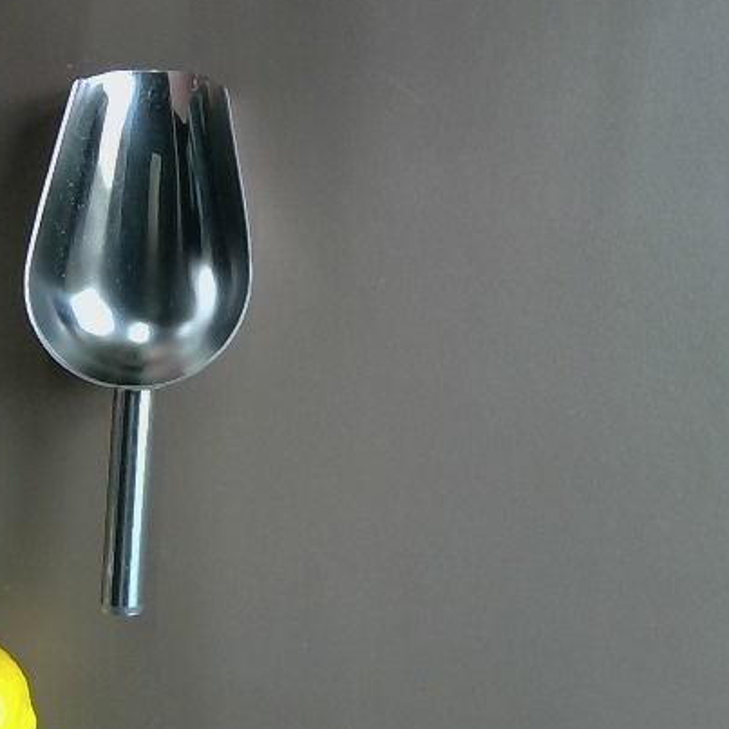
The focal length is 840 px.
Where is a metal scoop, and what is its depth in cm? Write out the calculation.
Pixel: (138, 270)
Endpoints: (138, 71), (138, 614)
Size in pixels = 614 - 71 = 543 px
Real size: about 23.7 cm
Distance = focal length * real size / size in pixels = 840 * 23.7 / 543 = 36.7 cm
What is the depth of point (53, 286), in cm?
36.2
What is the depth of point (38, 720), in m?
0.414
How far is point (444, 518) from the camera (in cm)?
39.6
